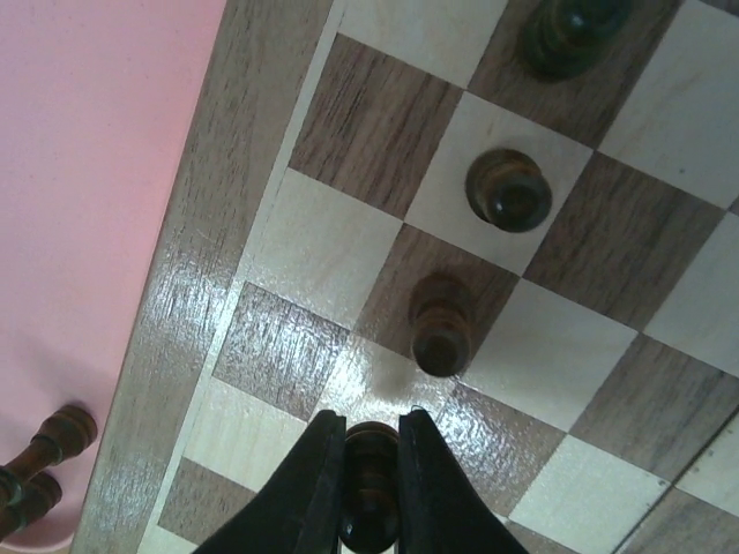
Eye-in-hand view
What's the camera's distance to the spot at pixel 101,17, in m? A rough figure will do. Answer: 0.12
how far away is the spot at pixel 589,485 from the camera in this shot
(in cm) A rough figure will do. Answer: 12
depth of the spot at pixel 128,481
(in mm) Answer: 141
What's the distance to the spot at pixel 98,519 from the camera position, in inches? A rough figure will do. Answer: 6
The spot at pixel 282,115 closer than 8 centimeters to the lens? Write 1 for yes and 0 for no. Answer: 0
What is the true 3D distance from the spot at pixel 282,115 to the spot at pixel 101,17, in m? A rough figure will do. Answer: 0.07
